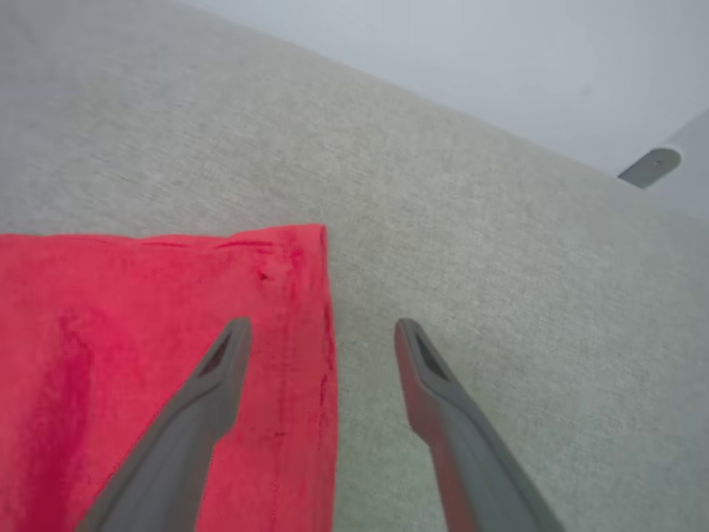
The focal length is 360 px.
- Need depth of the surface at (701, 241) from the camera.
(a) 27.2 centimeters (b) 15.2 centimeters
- a
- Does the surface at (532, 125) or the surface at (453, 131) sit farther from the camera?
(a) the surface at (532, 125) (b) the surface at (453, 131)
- a
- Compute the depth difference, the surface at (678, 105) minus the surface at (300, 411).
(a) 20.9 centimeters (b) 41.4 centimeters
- a
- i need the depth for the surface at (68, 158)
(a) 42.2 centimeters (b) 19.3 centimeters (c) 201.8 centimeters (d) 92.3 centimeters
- b
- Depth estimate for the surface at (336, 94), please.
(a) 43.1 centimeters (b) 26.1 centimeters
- b
